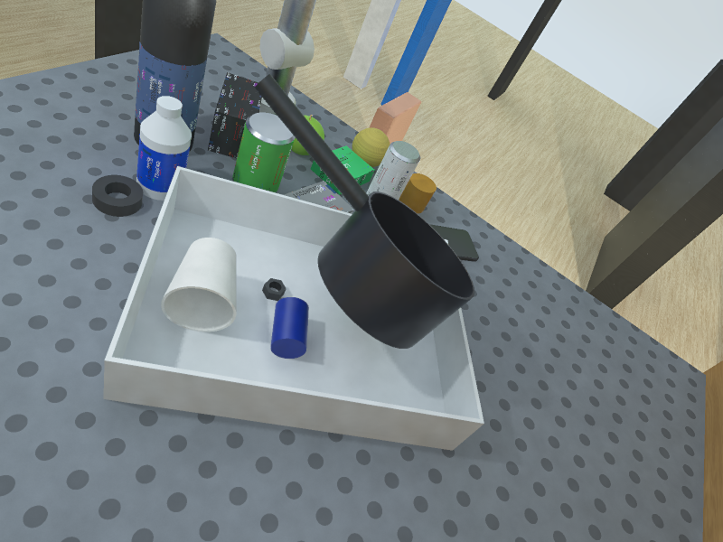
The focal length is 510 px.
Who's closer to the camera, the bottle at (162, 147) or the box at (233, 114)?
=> The bottle, I think.
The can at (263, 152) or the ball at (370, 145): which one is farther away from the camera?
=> The ball.
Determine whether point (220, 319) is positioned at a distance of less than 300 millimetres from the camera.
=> No.
